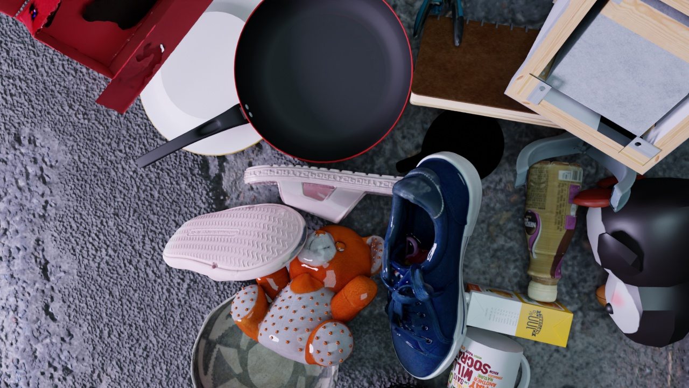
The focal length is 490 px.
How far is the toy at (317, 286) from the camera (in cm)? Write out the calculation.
Opposite edges: (339, 225), (283, 356)
True size across the line of sight ≈ 16.8 cm
Size in the image = √((339 − 283)² + (356 − 225)²) = 142 px
Distance = focal length × true size ÷ size in the image = 490 × 16.8 ÷ 142 = 58.0 cm
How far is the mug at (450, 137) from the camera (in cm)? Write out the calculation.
Opposite edges: (396, 162), (495, 168)
True size across the line of sight ≈ 11.7 cm
Size in the image = √((495 − 396)² + (168 − 162)²) = 99 px
Distance = focal length × true size ÷ size in the image = 490 × 11.7 ÷ 99 = 57.9 cm
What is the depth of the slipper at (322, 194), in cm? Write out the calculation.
Opposite edges: (244, 179), (391, 195)
True size across the line of sight ≈ 18.3 cm
Size in the image = √((391 − 244)² + (195 − 179)²) = 148 px
Distance = focal length × true size ÷ size in the image = 490 × 18.3 ÷ 148 = 60.6 cm
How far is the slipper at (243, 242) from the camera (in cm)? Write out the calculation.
Opposite edges: (162, 254), (306, 235)
True size across the line of sight ≈ 17.9 cm
Size in the image = √((306 − 162)² + (254 − 235)²) = 145 px
Distance = focal length × true size ÷ size in the image = 490 × 17.9 ÷ 145 = 60.5 cm
